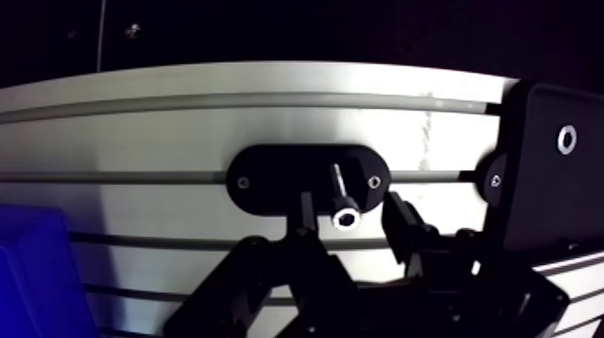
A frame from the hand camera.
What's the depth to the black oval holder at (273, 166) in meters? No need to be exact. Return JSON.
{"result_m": 0.21}

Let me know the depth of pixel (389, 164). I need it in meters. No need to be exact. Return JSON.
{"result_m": 0.22}

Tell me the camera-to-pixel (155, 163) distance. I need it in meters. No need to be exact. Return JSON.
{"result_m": 0.22}

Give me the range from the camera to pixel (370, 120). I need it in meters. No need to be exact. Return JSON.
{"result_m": 0.21}

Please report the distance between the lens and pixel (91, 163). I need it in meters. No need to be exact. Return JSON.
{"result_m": 0.22}

